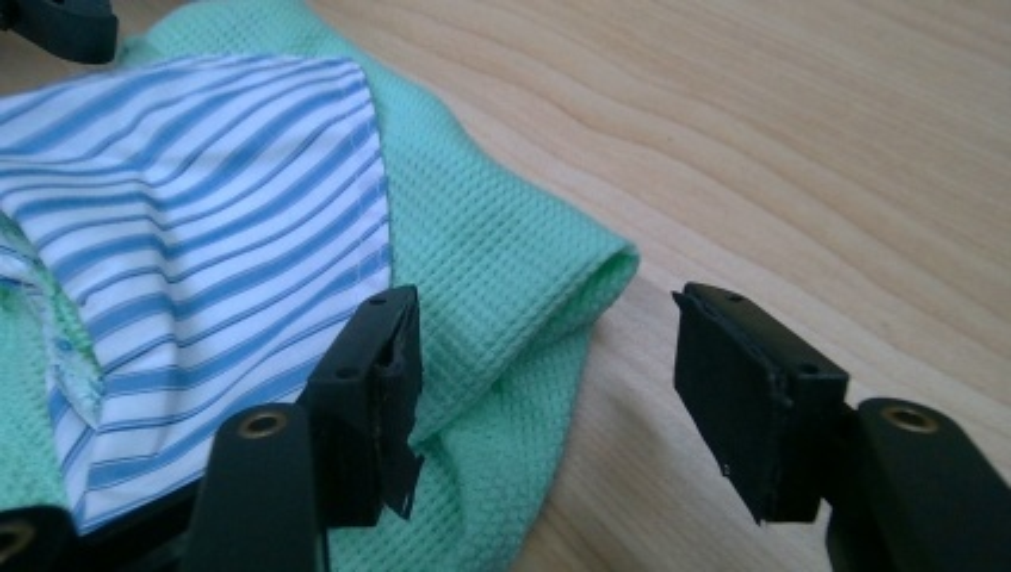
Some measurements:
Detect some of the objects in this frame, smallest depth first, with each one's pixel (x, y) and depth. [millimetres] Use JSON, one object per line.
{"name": "mint green waffle towel", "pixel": [511, 280], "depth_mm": 113}
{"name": "blue white striped cloth", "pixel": [213, 225], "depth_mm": 129}

